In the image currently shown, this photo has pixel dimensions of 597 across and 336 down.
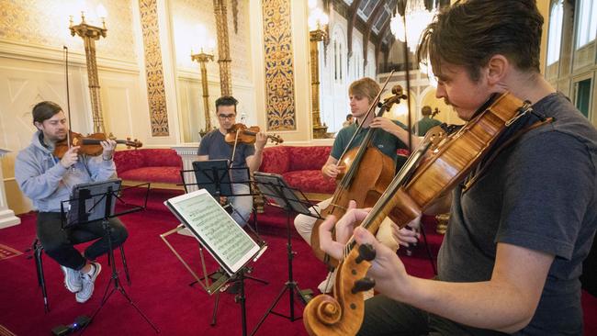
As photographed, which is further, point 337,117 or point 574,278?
point 337,117

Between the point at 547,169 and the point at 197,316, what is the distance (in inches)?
91.2

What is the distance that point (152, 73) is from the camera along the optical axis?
616cm

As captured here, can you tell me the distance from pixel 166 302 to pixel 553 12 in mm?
4599

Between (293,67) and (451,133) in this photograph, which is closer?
(451,133)

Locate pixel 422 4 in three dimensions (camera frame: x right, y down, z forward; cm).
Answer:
(191, -253, 462)

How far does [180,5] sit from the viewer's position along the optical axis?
6.58 meters

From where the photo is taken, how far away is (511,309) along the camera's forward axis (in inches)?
23.0

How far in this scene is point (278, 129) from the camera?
5.04 metres

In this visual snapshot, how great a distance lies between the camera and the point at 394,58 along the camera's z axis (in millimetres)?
8281

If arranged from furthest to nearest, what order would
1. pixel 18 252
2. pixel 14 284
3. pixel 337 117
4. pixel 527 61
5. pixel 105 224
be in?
pixel 337 117 → pixel 18 252 → pixel 14 284 → pixel 105 224 → pixel 527 61

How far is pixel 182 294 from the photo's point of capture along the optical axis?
253cm

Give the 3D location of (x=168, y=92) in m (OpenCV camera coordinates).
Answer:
(-2.62, -1.53, 6.03)

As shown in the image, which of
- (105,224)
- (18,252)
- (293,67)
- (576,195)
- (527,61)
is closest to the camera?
(576,195)

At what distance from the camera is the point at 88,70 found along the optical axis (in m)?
5.41

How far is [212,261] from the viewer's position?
3160 millimetres

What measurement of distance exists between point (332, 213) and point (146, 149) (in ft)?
16.9

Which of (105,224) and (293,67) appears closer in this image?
(105,224)

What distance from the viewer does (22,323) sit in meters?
2.18

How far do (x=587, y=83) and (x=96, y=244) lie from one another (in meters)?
5.00

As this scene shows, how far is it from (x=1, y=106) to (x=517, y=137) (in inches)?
265

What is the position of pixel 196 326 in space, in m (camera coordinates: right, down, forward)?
(-0.72, 1.11, 2.10)

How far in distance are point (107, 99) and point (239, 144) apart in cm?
435
